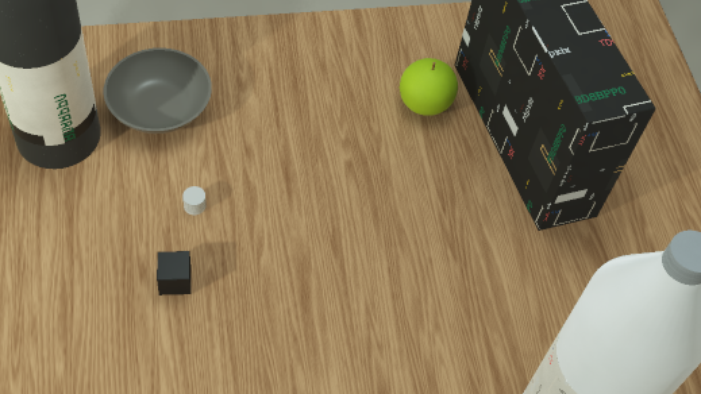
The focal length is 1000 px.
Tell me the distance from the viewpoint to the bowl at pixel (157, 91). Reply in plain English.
Its depth is about 1059 mm.
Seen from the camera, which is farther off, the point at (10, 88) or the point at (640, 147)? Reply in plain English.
The point at (640, 147) lies farther out.
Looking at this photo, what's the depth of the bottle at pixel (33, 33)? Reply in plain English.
I'd estimate 834 mm.
